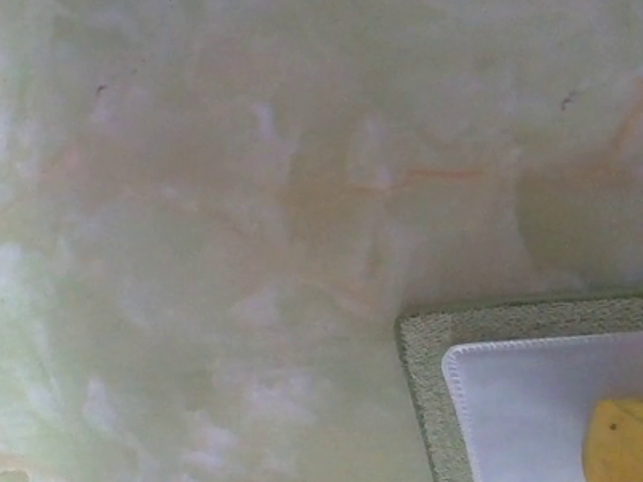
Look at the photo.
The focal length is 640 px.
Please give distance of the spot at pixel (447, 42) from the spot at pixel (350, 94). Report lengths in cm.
Around 1.7cm.
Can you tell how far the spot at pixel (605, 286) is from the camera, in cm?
9.7cm from the camera.
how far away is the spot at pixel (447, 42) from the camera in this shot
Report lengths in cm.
The depth is 9.4cm.
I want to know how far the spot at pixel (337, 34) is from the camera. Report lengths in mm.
The spot at pixel (337, 34) sits about 99mm away.
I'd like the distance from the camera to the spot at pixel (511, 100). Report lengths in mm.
Looks like 94mm.
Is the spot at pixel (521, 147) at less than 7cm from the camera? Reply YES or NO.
NO.
